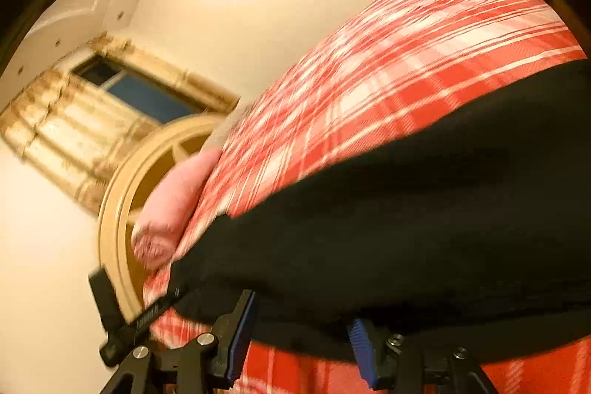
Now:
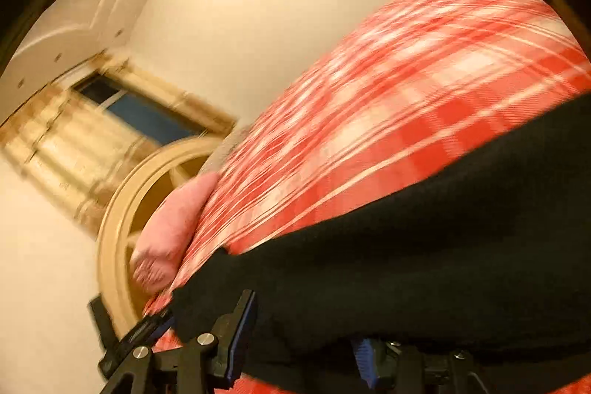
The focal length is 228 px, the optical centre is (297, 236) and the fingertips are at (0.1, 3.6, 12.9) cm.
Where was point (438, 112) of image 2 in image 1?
[439, 76]
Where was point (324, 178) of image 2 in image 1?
[329, 138]
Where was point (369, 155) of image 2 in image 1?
[373, 114]
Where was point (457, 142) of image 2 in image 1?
[457, 99]
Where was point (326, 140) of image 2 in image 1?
[330, 106]
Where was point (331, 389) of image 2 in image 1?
[329, 352]
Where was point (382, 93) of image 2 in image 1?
[386, 62]
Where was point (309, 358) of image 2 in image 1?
[306, 322]
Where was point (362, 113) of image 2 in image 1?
[366, 80]
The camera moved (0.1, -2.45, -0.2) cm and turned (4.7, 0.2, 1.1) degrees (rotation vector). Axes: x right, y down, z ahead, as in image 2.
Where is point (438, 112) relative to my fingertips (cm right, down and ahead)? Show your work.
Match in image 1: (439, 76)
Lens distortion: too large to triangulate
Estimated depth ≈ 14.0 cm
Right of the camera ≈ 11.6 cm
Down from the camera ≈ -10.2 cm
Offset = (right, down, depth) − fingertips = (11.6, -10.2, 14.0) − (0.1, 3.6, 12.9) = (11.5, -13.8, 1.1) cm
Would the fingertips close on that exact spot? no
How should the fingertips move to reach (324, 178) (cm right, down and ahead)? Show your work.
Match in image 1: (329, 138)
Lens distortion: too large to triangulate
Estimated depth ≈ 23.7 cm
Right of the camera ≈ 2.9 cm
Down from the camera ≈ -6.2 cm
Offset = (right, down, depth) − fingertips = (2.9, -6.2, 23.7) − (0.1, 3.6, 12.9) = (2.8, -9.8, 10.8) cm
Would the fingertips close on that exact spot? no
